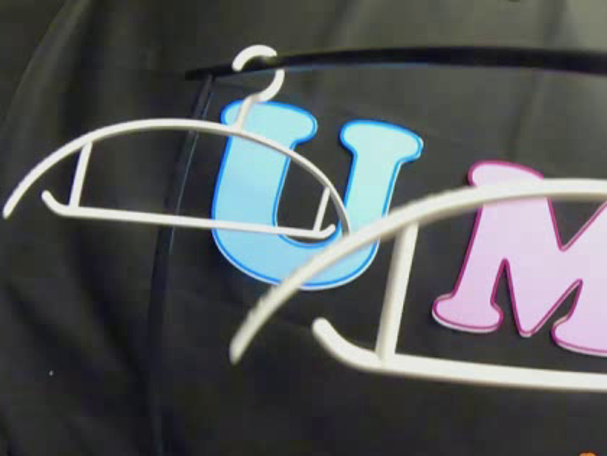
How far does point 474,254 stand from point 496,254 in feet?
0.11

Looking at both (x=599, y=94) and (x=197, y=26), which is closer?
(x=599, y=94)

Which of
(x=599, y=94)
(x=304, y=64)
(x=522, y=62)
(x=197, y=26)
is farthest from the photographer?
(x=197, y=26)

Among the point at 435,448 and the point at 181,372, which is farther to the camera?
the point at 181,372

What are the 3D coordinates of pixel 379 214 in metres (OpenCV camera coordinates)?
(0.114, -0.022, 0.696)

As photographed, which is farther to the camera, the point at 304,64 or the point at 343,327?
the point at 343,327

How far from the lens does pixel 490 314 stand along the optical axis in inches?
25.95

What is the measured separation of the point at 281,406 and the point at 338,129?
1.671ft

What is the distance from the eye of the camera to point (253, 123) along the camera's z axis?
739mm

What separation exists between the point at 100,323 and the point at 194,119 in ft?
1.71

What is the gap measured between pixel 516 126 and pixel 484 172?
0.12 meters

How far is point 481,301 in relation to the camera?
0.66 metres

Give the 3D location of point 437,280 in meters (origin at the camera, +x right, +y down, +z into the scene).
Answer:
(0.201, 0.090, 0.673)

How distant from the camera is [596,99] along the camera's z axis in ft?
2.14

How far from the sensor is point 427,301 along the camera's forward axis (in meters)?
0.68

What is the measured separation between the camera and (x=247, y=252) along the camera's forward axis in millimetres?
736

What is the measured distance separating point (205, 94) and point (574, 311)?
0.65m

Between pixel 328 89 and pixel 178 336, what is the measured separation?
0.52 meters

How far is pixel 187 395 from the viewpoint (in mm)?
760

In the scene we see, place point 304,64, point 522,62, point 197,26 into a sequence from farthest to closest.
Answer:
point 197,26
point 304,64
point 522,62

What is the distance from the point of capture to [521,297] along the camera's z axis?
648 mm

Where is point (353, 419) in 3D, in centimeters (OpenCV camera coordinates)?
(6.1, 34.3, 68.5)

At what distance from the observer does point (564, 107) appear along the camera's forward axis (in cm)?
66.3
